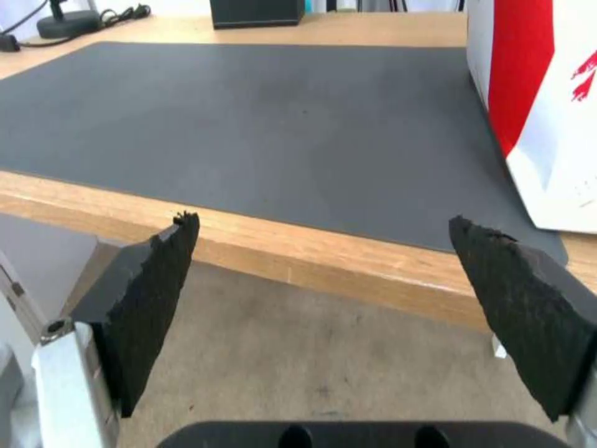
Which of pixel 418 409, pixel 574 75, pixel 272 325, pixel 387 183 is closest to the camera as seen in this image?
pixel 574 75

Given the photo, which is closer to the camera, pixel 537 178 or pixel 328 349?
pixel 537 178

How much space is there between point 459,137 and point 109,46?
26.42 inches

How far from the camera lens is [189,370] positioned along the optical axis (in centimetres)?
104.5

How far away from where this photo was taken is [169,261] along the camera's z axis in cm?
10.2

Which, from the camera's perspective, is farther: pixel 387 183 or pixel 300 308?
pixel 300 308

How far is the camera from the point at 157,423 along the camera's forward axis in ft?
3.07

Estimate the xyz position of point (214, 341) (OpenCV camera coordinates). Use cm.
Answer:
(-32.7, 31.2, 111.4)

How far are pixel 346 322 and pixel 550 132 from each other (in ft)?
3.34

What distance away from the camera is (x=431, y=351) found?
1.06m

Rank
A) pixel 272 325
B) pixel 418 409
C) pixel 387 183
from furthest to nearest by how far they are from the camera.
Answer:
pixel 272 325, pixel 418 409, pixel 387 183

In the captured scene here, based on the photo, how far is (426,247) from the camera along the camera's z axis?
0.18m

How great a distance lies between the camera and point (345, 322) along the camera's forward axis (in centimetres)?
114.7

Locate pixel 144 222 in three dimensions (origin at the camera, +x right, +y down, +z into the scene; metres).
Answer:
(-0.121, -0.003, 0.229)

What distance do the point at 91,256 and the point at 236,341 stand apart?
832 millimetres

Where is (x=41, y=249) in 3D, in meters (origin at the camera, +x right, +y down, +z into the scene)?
(-0.970, 0.056, 1.105)

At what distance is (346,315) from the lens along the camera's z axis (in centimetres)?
116.3

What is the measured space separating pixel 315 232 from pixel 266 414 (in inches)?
34.08

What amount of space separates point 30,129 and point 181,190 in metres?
0.27

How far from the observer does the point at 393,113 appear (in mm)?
310

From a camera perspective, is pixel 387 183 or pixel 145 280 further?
pixel 387 183

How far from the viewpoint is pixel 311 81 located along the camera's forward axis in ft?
1.27

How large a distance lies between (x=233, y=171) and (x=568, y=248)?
0.23m
